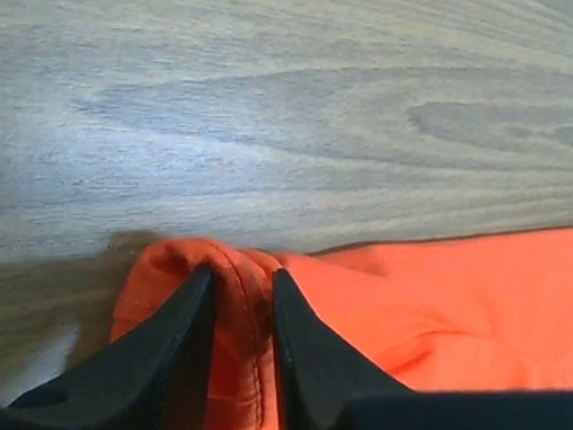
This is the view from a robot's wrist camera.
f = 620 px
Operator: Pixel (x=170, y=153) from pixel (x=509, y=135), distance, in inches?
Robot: About 6.7 inches, straight-line.
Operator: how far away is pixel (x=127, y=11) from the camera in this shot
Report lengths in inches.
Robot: Pixel (x=127, y=11) sits about 5.8 inches away.
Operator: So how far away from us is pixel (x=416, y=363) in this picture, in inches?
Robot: Depth: 8.6 inches.
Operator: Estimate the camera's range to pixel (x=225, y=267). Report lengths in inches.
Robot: 5.8 inches.
